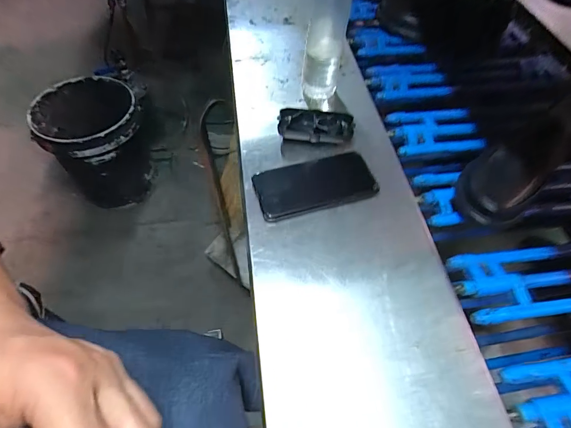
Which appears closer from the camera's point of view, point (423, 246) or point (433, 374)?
point (433, 374)

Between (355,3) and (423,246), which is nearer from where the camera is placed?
(423,246)

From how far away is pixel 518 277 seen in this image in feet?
1.527

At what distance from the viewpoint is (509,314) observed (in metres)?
0.435

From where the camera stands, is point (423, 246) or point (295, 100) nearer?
point (423, 246)

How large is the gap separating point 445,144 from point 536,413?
401 millimetres

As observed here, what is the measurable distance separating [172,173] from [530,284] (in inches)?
48.36

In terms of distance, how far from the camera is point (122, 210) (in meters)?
1.332

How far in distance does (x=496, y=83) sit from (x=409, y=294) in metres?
0.551

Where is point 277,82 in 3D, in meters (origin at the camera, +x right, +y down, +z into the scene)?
(-0.015, -0.235, 0.626)

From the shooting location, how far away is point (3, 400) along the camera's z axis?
0.489ft

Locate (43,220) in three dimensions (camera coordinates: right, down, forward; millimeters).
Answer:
(-947, 25, 1364)

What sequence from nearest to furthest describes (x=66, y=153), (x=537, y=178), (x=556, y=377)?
(x=556, y=377) < (x=537, y=178) < (x=66, y=153)

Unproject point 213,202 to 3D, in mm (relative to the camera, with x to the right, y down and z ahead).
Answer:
(-269, -43, 1302)

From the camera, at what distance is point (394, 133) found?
0.613 meters

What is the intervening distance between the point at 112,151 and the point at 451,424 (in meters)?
1.086

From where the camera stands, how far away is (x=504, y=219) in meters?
0.475

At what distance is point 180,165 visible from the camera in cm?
138.5

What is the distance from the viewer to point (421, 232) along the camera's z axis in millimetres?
447

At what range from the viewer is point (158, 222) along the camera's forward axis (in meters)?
1.303

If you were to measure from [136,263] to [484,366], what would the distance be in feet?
3.860

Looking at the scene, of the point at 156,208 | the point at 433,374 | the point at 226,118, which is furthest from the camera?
the point at 226,118

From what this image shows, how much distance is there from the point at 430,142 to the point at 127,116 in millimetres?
909
